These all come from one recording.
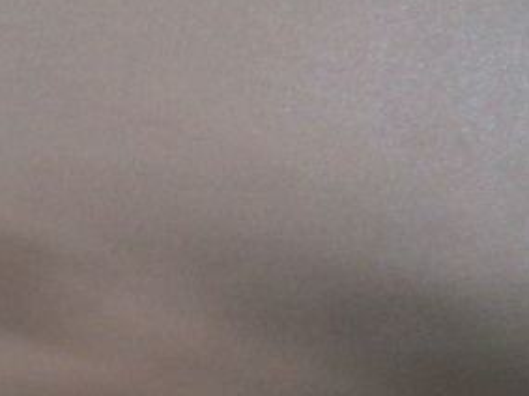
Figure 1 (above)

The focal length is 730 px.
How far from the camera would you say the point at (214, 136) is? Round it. 9 inches from the camera.
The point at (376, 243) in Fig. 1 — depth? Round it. 10 inches or so.
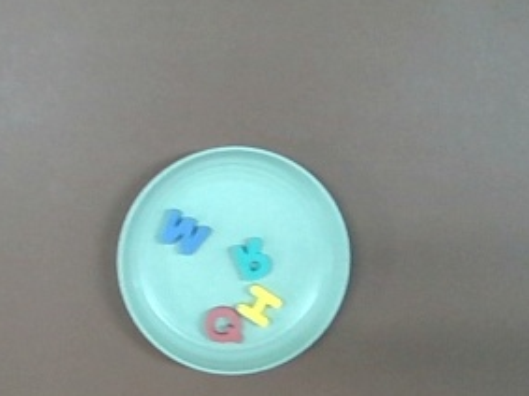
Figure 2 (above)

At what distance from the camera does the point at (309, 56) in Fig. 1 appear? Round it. The camera is 9 inches from the point at (309, 56) in Fig. 1.
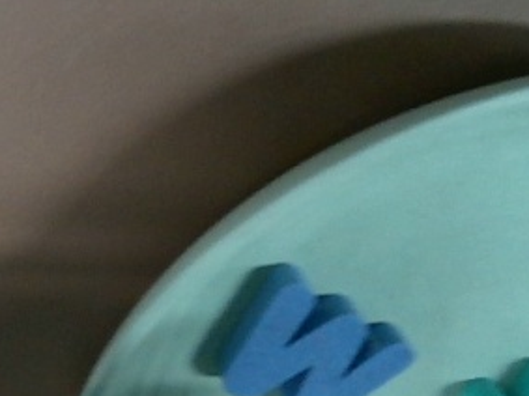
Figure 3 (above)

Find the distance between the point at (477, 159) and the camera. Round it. About 6 inches.
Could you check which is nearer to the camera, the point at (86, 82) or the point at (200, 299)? Pretty sure it's the point at (86, 82).
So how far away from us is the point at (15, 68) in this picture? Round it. Close to 5 inches.
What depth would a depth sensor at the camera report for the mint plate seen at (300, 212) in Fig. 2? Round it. Roughly 26 inches from the viewpoint.
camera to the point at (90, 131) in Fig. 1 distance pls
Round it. Somewhere near 9 inches.
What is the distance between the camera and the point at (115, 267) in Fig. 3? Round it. The point at (115, 267) in Fig. 3 sits about 6 inches away.
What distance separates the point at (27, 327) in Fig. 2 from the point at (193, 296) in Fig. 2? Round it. Straight line: 6 inches.
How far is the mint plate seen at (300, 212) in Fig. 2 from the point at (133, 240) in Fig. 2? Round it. Best guess: 6 inches.
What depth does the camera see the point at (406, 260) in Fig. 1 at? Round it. It's roughly 10 inches from the lens.
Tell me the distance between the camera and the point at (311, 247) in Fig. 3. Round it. About 6 inches from the camera.
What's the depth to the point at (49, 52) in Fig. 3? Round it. Roughly 5 inches.
